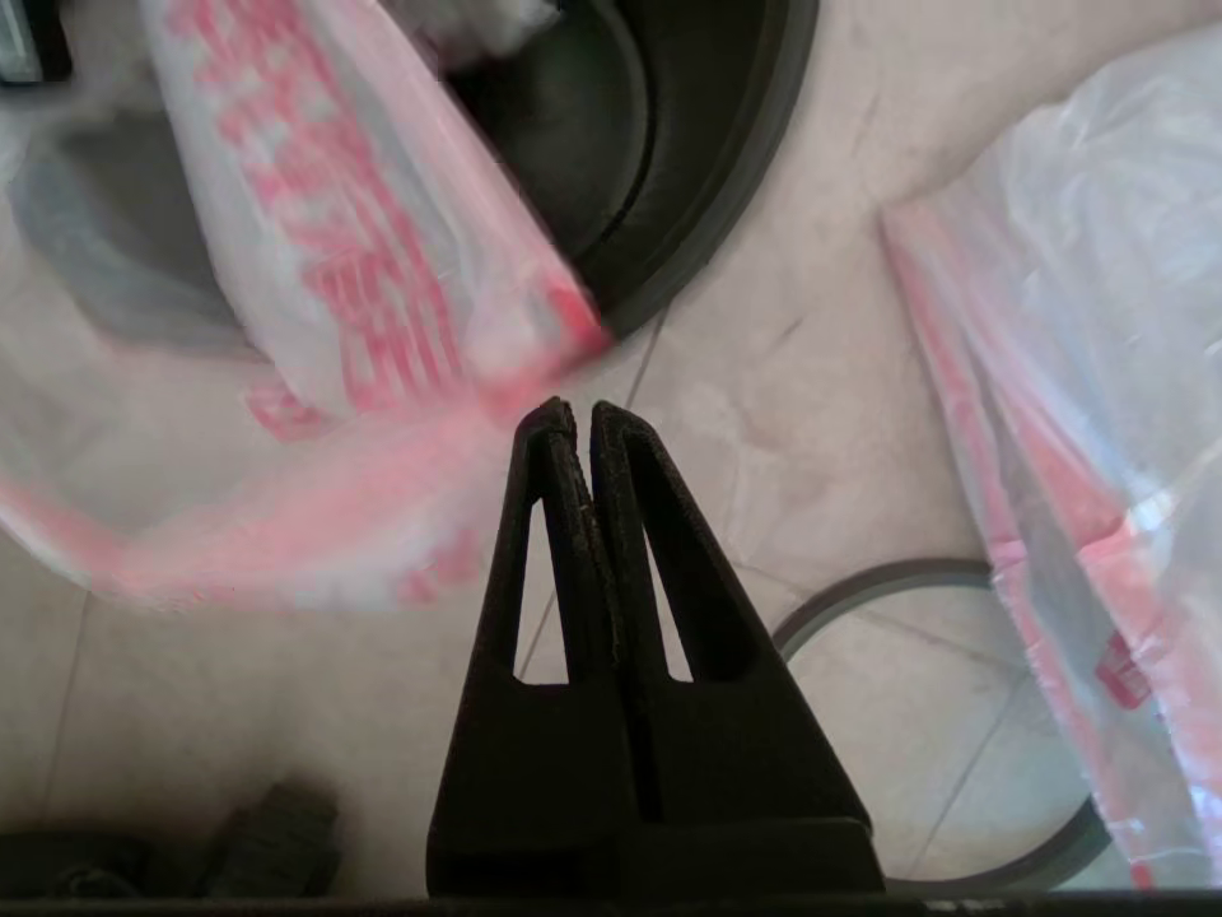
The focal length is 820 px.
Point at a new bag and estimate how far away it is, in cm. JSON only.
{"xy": [1142, 381], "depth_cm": 36.5}
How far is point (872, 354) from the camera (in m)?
0.497
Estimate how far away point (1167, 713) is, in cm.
34.5
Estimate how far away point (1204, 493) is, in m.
0.357
